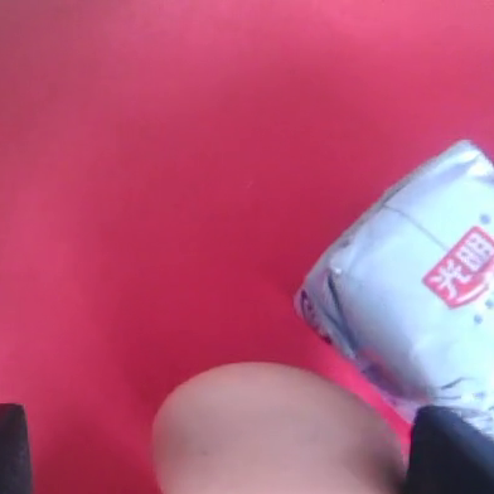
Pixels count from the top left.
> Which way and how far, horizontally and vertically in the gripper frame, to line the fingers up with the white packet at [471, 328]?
right: 4.9 cm, then up: 2.1 cm
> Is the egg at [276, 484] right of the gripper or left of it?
right
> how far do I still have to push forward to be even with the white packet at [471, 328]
1.0 cm
